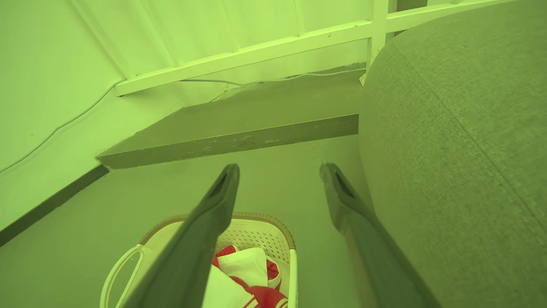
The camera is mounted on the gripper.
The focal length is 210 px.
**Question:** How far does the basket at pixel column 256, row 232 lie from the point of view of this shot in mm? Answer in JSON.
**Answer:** {"estimate_mm": 371}

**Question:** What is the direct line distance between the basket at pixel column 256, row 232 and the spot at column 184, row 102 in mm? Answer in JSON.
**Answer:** {"estimate_mm": 718}

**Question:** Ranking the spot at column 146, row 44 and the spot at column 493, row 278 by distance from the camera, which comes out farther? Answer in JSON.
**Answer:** {"estimate": "spot at column 146, row 44"}

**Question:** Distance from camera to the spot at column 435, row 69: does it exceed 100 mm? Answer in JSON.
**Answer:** {"estimate": true}

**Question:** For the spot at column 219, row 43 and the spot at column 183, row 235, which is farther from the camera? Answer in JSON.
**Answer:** {"estimate": "spot at column 219, row 43"}

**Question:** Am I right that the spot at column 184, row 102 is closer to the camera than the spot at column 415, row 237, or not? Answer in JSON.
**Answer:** {"estimate": false}

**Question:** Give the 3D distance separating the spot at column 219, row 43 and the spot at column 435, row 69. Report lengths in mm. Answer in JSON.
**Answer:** {"estimate_mm": 801}

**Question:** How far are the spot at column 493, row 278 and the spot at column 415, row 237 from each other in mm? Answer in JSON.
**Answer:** {"estimate_mm": 69}

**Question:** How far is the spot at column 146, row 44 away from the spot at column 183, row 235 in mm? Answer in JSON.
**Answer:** {"estimate_mm": 869}

